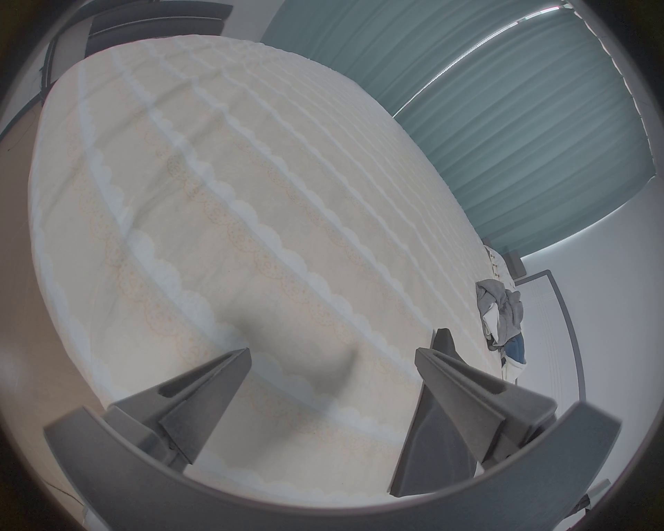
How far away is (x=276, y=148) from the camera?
0.185 meters

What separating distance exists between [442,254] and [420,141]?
1.307 m

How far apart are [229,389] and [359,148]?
405mm

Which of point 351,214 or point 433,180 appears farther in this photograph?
point 433,180

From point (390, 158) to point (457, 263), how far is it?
1.108 ft

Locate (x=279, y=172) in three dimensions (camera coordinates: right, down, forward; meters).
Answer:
(-0.056, -0.100, 0.175)

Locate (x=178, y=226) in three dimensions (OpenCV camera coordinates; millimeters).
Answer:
(-106, -27, 99)

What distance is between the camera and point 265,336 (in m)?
0.111

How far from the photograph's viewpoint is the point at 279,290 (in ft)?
0.429

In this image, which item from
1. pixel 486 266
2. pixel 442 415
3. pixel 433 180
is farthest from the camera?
pixel 486 266

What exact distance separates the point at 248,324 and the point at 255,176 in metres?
0.135

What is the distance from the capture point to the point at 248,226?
134 mm

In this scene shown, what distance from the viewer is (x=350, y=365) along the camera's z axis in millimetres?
141

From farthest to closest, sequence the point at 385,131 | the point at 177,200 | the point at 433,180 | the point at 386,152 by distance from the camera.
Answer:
the point at 433,180 > the point at 385,131 > the point at 386,152 > the point at 177,200

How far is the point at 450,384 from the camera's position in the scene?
0.053m

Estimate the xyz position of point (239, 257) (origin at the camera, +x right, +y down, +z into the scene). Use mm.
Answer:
(-67, -6, 121)

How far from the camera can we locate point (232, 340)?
0.098m

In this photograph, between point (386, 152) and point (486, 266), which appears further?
point (486, 266)

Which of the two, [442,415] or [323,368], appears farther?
[442,415]

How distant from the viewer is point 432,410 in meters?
0.161

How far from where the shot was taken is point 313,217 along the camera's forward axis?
18.0 cm

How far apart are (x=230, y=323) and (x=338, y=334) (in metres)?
0.086

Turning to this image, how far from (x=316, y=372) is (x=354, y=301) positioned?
0.074 metres
